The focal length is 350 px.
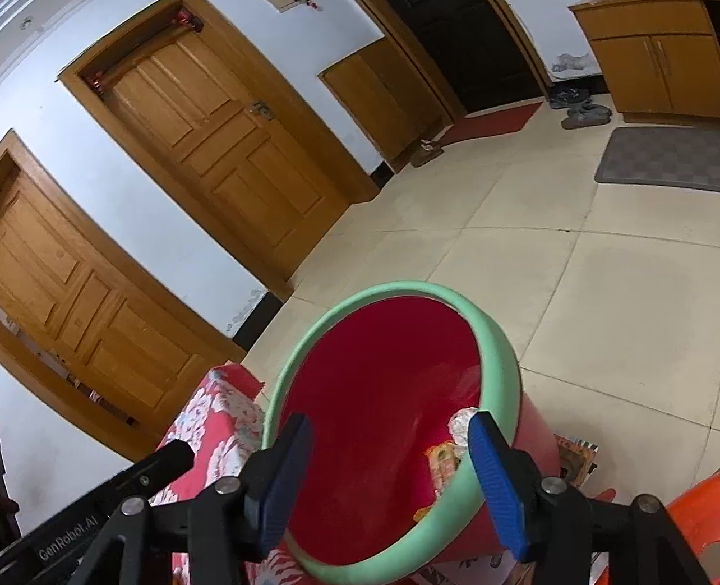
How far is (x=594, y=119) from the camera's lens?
1202 mm

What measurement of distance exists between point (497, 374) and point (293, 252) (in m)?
2.146

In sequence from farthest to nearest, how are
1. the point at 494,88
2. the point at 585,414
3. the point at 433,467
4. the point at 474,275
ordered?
1. the point at 494,88
2. the point at 474,275
3. the point at 585,414
4. the point at 433,467

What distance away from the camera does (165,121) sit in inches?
65.50

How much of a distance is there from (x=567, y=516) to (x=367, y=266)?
158.7cm

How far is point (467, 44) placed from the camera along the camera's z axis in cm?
186.3

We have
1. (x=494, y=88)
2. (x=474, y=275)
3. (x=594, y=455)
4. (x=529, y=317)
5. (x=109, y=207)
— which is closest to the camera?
(x=594, y=455)

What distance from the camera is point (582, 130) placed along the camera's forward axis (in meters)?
1.253

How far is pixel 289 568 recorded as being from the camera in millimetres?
161

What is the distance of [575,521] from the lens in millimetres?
52

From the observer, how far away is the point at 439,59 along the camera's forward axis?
6.980 ft

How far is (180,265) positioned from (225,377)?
144.6 cm

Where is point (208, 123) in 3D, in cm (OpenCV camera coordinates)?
(-95.0, -107.4, 181.9)

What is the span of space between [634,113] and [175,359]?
2.762m

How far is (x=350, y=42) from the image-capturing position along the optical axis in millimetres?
1965

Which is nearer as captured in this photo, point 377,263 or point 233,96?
point 377,263

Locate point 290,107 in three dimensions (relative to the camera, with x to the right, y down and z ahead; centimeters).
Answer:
(-45.1, -116.5, 190.8)

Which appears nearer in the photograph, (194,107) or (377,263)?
(377,263)

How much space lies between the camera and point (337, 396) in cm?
35.8

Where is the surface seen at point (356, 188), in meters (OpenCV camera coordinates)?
(-0.028, -0.705, 2.253)

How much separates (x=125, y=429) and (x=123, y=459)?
19.6 cm

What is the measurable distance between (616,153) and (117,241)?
7.543 feet

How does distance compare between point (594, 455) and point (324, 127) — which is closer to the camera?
point (594, 455)
